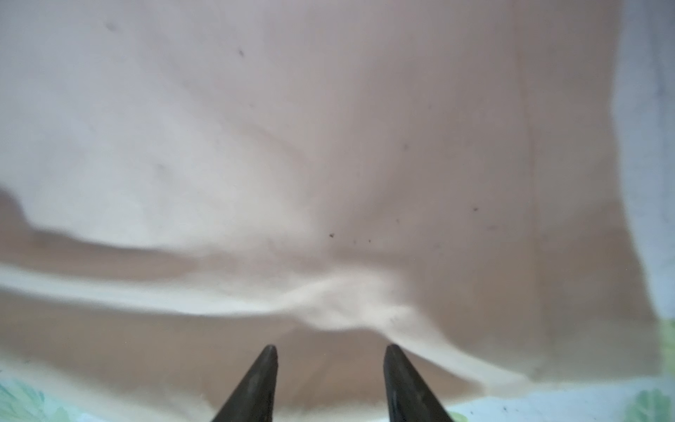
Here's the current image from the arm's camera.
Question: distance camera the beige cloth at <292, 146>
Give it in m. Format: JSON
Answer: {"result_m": 0.10}

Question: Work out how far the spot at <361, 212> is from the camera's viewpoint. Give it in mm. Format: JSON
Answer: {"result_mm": 109}

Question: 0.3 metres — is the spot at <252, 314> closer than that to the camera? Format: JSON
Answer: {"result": true}

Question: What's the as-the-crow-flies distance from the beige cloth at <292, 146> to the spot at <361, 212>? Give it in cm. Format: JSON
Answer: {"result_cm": 4}

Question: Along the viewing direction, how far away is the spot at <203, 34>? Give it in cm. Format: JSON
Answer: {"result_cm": 9}

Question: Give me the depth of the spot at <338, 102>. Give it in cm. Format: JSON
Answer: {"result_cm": 9}

